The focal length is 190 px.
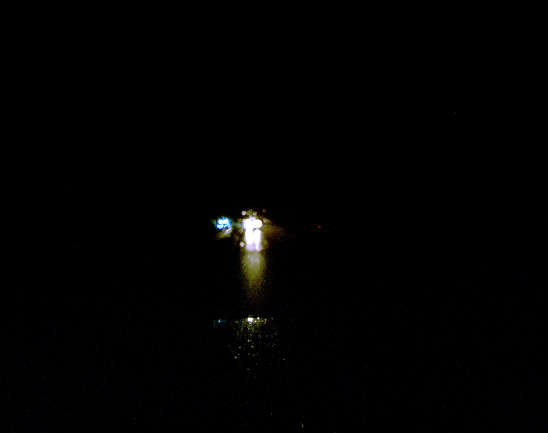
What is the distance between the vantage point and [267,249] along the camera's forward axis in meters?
10.2

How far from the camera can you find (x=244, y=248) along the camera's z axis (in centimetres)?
1092

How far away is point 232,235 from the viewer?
17786 mm

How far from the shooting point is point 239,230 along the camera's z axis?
25.6m

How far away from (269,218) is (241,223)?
12.1m

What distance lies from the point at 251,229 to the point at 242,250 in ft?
58.4

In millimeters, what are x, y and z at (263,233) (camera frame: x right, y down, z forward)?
(-1177, 1522, 19703)

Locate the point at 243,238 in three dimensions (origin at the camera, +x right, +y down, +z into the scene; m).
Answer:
(-2.57, 1.64, 15.71)

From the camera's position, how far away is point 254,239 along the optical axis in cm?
1531

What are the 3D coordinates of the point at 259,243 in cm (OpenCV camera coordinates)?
(-100, 162, 1253)

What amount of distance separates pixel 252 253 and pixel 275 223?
1365 inches

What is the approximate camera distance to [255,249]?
10.4 meters

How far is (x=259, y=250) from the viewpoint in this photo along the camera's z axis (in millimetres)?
10019

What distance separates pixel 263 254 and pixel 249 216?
51465mm

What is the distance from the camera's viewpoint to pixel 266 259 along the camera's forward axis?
7.83 meters

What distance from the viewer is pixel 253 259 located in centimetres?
791
